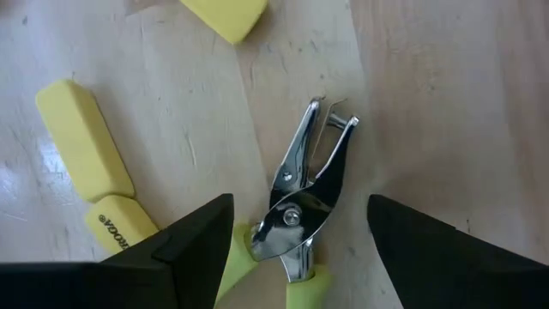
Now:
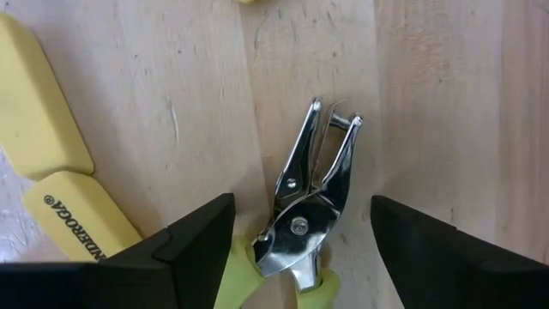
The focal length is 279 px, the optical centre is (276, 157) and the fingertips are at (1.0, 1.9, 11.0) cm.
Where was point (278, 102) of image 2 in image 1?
[275, 125]
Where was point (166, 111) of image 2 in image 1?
[185, 141]
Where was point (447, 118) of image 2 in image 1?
[444, 123]
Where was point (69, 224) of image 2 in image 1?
[116, 238]
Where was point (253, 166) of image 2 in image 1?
[259, 182]
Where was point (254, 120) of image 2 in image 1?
[256, 143]
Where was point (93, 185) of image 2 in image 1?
[134, 206]
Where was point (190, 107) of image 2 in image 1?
[202, 136]
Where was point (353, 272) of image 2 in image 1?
[355, 278]
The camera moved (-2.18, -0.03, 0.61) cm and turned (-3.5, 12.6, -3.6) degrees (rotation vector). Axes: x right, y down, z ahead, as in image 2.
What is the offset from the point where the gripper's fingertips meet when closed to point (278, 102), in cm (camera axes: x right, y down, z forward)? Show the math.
In image 1: (275, 125)
Lens distortion: small
Corrected for the turn = (275, 125) rotated by (3.5, -12.6, 3.6) degrees = (215, 105)
Disparity in x = 215 - 278 = -63 px
Pixels from centre = 215 - 276 = -61 px
Depth = (focal length * move right - pixels from centre * move ahead) / disparity = (279 * (-2.18) - (-61) * 0.61) / (-63) = (-608.22 - (-37.21)) / (-63) = -571.01 / (-63) = 9.1 cm
Right of the camera = (x - centre x) * depth / focal length = (278 - 276) * 9.1 / 279 = 0.1 cm
Down from the camera = (y - centre y) * depth / focal length = (102 - 157) * 9.1 / 279 = -1.8 cm
From the fingertips = (right, down, depth) - fingertips = (0.1, -1.8, 9.1) - (1.0, 1.9, 11.0) = (-0.9, -3.7, -1.9) cm
Would closing now pinch that exact spot? no
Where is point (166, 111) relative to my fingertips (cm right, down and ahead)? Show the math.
In image 1: (185, 141)
Lens distortion: small
Corrected for the turn = (185, 141) rotated by (3.5, -12.6, 3.6) degrees = (112, 113)
Disparity in x = 112 - 166 = -54 px
Pixels from centre = 112 - 276 = -164 px
Depth = (focal length * move right - pixels from centre * move ahead) / disparity = (279 * (-2.18) - (-164) * 0.61) / (-54) = (-608.22 - (-100.04)) / (-54) = -508.18 / (-54) = 9.4 cm
Right of the camera = (x - centre x) * depth / focal length = (166 - 276) * 9.4 / 279 = -3.7 cm
Down from the camera = (y - centre y) * depth / focal length = (111 - 157) * 9.4 / 279 = -1.5 cm
From the fingertips = (right, down, depth) - fingertips = (-3.7, -1.5, 9.4) - (1.0, 1.9, 11.0) = (-4.7, -3.4, -1.6) cm
Would closing now pinch that exact spot? no
